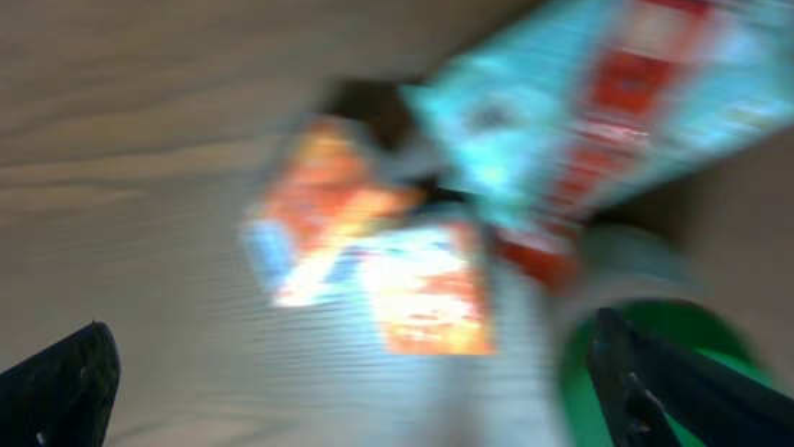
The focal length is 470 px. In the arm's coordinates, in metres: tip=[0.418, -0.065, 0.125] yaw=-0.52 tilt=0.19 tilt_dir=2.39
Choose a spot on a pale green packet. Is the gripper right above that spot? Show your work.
Pale green packet: at (494, 105)
Where the gripper would land: (389, 182)
Gap right in the image: about 0.039 m
Gap up in the image: about 0.029 m
Image right, in the arm's axes = (cos(yaw), sin(yaw)) = (cos(-0.52), sin(-0.52)) = (0.868, -0.497)
Image up, in the arm's axes = (-sin(yaw), cos(yaw)) = (0.497, 0.868)
Move = gap right * image right + gap up * image up = 0.039 * (0.868, -0.497) + 0.029 * (0.497, 0.868) = (0.048, 0.006) m
Target = tip + move = (0.418, -0.065) + (0.048, 0.006) = (0.466, -0.059) m
Length of the move = sqrt(0.048^2 + 0.006^2) = 0.048 m
Lined up (within 0.02 m)? 0.048 >= 0.02, so no
